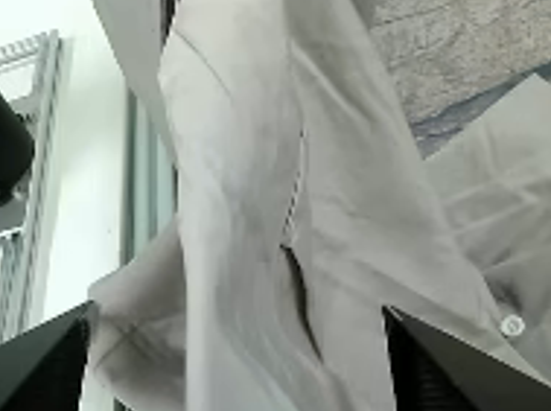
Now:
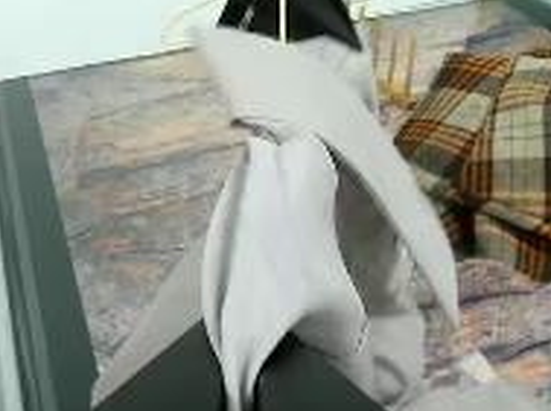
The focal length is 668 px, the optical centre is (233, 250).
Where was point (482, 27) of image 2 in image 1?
out of view
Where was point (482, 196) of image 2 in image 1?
out of view
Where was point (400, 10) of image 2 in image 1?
out of view
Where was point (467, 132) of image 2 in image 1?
out of view
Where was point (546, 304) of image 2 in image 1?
out of view
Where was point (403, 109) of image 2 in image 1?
out of view
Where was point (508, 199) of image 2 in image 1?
out of view
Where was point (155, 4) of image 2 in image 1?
out of view
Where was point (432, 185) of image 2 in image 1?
out of view
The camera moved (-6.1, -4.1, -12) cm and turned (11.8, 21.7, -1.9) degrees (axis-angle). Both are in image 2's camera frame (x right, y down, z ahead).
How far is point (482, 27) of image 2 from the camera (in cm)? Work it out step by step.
In image 1: out of view, so can't triangulate
Depth by eye ≈ 110.9 cm
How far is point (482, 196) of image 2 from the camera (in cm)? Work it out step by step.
In image 1: out of view, so can't triangulate
Depth by eye ≈ 70.7 cm
